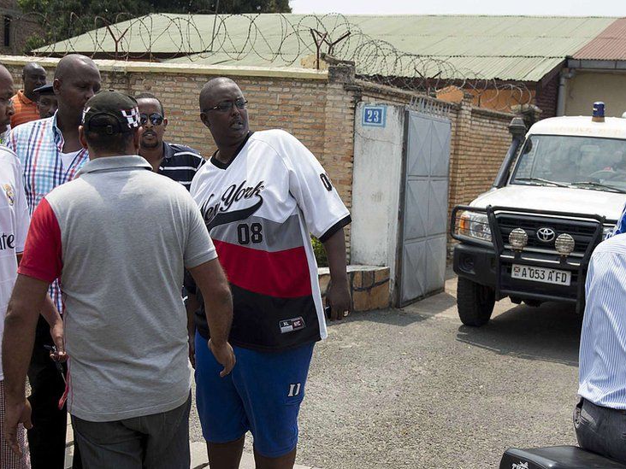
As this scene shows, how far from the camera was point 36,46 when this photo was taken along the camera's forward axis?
94.2 ft

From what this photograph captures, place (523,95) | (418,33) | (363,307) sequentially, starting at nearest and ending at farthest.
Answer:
(363,307) → (523,95) → (418,33)

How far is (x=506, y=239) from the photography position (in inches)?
301

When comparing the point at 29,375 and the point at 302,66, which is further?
the point at 302,66

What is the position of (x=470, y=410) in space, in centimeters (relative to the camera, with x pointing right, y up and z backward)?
(114, -127, -575)

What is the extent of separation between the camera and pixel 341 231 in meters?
3.38

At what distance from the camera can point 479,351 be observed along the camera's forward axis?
292 inches

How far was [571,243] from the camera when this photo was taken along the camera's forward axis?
7.24m

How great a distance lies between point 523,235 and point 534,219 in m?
0.19

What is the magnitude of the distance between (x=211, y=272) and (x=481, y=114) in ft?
36.5

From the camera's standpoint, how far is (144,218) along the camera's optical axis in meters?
2.52

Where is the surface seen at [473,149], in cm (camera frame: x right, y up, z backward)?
(260, 137, -1295)

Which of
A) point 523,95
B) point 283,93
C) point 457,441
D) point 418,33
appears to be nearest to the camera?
point 457,441

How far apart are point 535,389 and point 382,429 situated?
1633 millimetres

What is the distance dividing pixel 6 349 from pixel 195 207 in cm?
75

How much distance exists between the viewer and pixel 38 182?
3.58 metres

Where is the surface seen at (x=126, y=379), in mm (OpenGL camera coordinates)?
(-602, -468, -2553)

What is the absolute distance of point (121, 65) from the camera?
10741mm

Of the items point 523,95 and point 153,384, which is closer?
point 153,384

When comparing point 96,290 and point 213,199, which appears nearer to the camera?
point 96,290

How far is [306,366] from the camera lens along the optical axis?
3.44 m

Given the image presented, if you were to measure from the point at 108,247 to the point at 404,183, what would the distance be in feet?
22.2

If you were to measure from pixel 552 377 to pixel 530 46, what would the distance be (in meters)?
14.2
